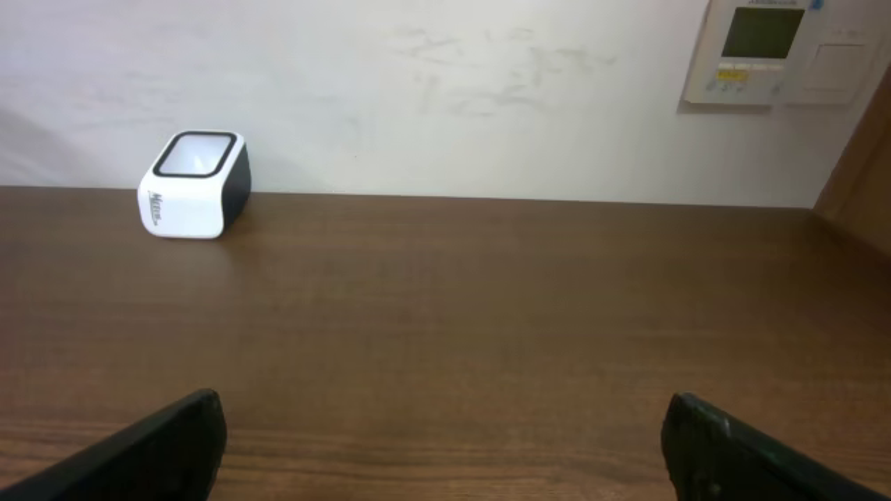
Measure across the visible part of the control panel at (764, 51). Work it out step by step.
True size ≈ 14.1 cm
Edges: (696, 50), (812, 53)
Apparent size = √((812 - 696)² + (53 - 50)²) = 116 px
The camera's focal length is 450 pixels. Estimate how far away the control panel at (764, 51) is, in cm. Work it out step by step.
Depth = focal length · true size / apparent size = 450 · 14.1 / 116 = 54.7 cm
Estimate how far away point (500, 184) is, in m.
0.627
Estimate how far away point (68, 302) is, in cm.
39.3
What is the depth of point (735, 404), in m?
0.322
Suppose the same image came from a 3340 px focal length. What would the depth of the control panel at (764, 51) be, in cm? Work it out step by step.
Depth = focal length · true size / apparent size = 3340 · 14.1 / 116 = 406.0 cm
